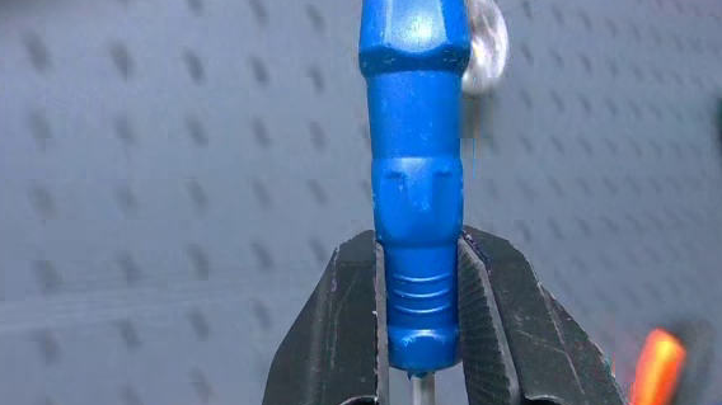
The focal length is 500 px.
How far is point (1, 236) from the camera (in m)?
0.181
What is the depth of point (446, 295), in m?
0.096
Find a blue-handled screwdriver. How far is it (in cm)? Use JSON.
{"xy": [415, 33], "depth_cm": 8.8}
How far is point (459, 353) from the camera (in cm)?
10.0
